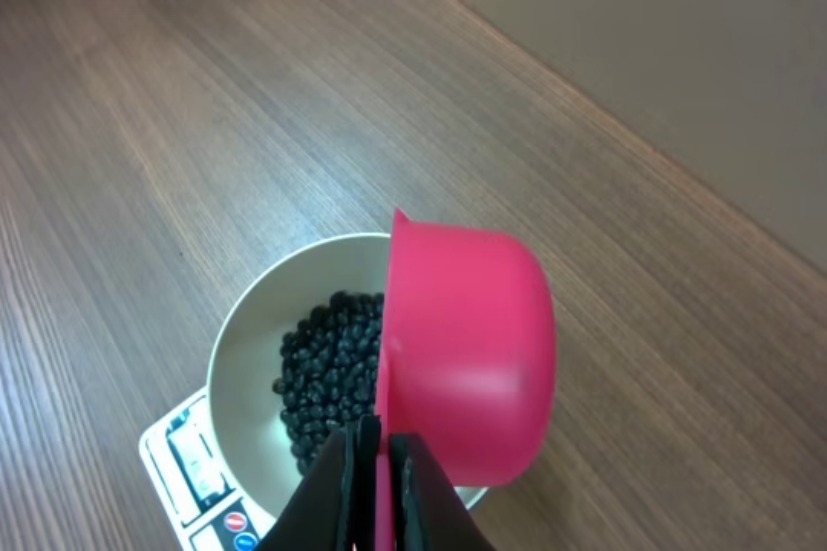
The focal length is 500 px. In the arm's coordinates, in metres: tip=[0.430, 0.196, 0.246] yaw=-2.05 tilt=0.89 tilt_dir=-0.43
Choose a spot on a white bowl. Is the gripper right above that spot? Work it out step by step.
White bowl: at (337, 265)
Spot straight below the gripper: (376, 456)
Error right in the image: about -0.037 m
Error up in the image: about 0.134 m
Image right, in the arm's axes = (cos(yaw), sin(yaw)) = (cos(-2.05), sin(-2.05)) = (-0.461, -0.887)
Image up, in the arm's axes = (-sin(yaw), cos(yaw)) = (0.887, -0.461)
Move = error right * image right + error up * image up = -0.037 * (-0.461, -0.887) + 0.134 * (0.887, -0.461) = (0.136, -0.029) m
Target = tip + move = (0.430, 0.196) + (0.136, -0.029) = (0.566, 0.167) m
Distance to move = sqrt(0.136^2 + (-0.029)^2) = 0.139 m
Lined up (within 0.02 m)? 0.139 >= 0.02, so no
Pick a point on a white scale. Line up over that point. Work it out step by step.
White scale: at (221, 522)
Spot straight below the gripper: (376, 456)
Error right in the image: about -0.115 m
Error up in the image: about -0.013 m
Image right, in the arm's axes = (cos(yaw), sin(yaw)) = (cos(-2.05), sin(-2.05)) = (-0.461, -0.887)
Image up, in the arm's axes = (-sin(yaw), cos(yaw)) = (0.887, -0.461)
Move = error right * image right + error up * image up = -0.115 * (-0.461, -0.887) + (-0.013) * (0.887, -0.461) = (0.041, 0.108) m
Target = tip + move = (0.430, 0.196) + (0.041, 0.108) = (0.471, 0.304) m
Distance to move = sqrt(0.041^2 + 0.108^2) = 0.116 m
Lined up before moving (within 0.02 m)? 0.116 >= 0.02, so no
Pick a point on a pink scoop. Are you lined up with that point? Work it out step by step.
Pink scoop: at (469, 335)
Spot straight below the gripper: (376, 456)
Error right in the image: about 0.022 m
Error up in the image: about 0.033 m
Image right, in the arm's axes = (cos(yaw), sin(yaw)) = (cos(-2.05), sin(-2.05)) = (-0.461, -0.887)
Image up, in the arm's axes = (-sin(yaw), cos(yaw)) = (0.887, -0.461)
Move = error right * image right + error up * image up = 0.022 * (-0.461, -0.887) + 0.033 * (0.887, -0.461) = (0.019, -0.035) m
Target = tip + move = (0.430, 0.196) + (0.019, -0.035) = (0.449, 0.161) m
Distance to move = sqrt(0.019^2 + (-0.035)^2) = 0.040 m
Lined up (within 0.02 m)? 0.040 >= 0.02, so no
